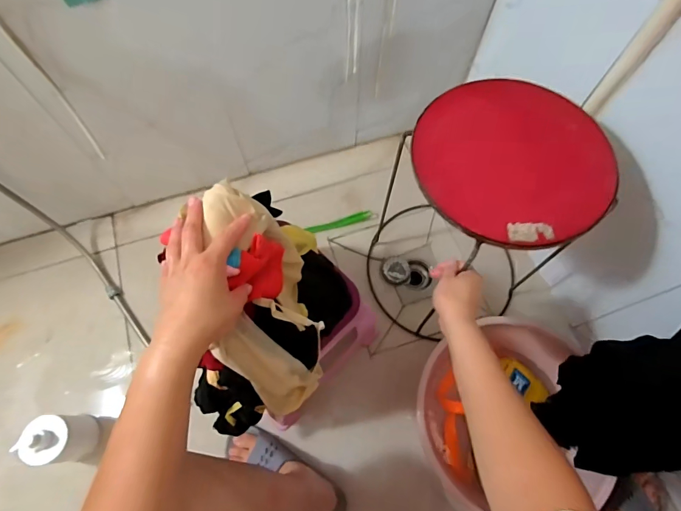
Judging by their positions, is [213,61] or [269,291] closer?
[269,291]

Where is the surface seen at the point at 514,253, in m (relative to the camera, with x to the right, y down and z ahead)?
(0.440, -0.005, 0.991)

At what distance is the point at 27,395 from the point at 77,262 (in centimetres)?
31.1

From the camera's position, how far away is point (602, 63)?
63.0 centimetres

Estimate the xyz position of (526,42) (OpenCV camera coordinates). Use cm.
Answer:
(36.1, -41.3, 76.0)

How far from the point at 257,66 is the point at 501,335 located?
0.786m

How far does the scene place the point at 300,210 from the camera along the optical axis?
1.005 metres

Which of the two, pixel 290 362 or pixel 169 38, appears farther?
pixel 169 38

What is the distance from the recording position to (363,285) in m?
0.967

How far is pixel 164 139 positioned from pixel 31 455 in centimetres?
68.0

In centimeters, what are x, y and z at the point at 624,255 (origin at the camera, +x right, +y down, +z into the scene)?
(53.5, -0.1, 73.6)

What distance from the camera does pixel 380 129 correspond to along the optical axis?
1092 mm

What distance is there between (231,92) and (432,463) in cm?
84.0

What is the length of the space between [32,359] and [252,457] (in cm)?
55.0

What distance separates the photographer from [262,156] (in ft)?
3.386

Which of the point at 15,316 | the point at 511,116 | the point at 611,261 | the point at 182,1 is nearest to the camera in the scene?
the point at 511,116

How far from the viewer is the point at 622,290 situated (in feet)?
2.522

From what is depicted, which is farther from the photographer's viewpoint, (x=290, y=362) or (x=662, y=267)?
(x=662, y=267)

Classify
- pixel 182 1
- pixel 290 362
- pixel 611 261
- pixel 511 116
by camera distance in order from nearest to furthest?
pixel 290 362
pixel 511 116
pixel 182 1
pixel 611 261

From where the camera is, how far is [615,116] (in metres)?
0.652

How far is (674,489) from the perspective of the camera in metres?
0.805

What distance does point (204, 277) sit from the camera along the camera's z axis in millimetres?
375

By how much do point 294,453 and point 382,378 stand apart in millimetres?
254
